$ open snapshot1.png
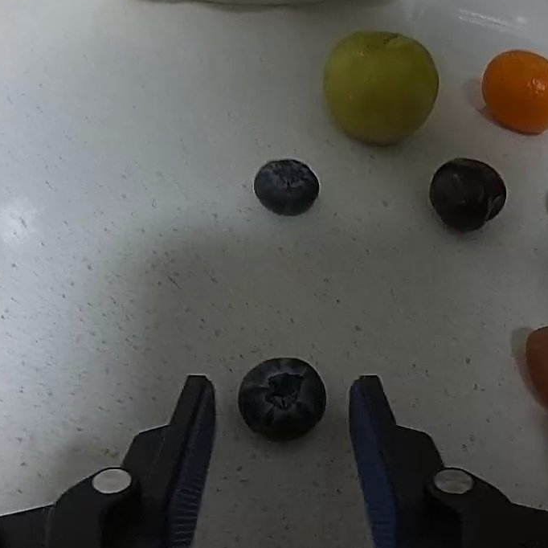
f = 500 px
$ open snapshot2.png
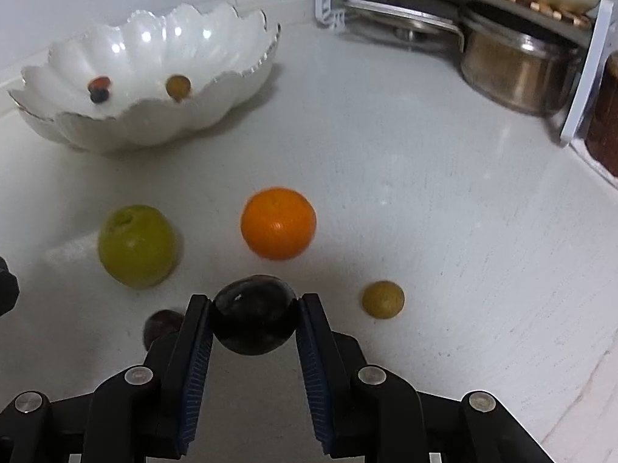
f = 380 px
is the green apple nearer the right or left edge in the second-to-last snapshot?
right

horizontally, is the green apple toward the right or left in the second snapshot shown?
left

